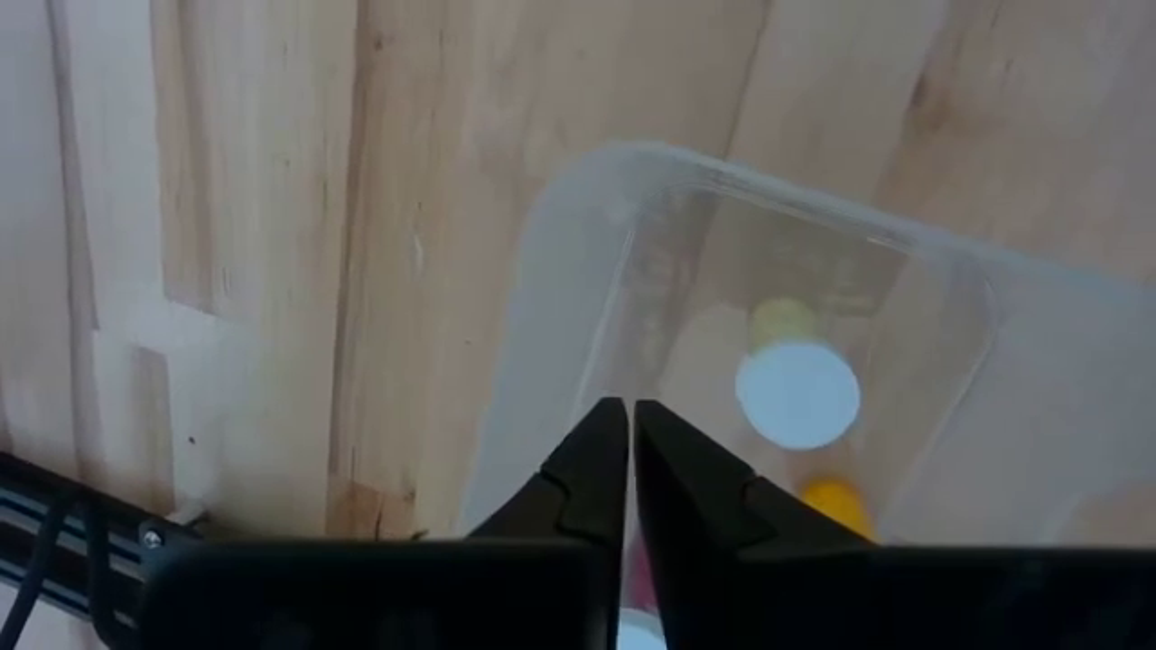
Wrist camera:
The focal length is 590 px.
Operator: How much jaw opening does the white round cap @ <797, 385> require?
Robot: 2.8 centimeters
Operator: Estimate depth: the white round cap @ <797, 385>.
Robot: 14.0 centimeters
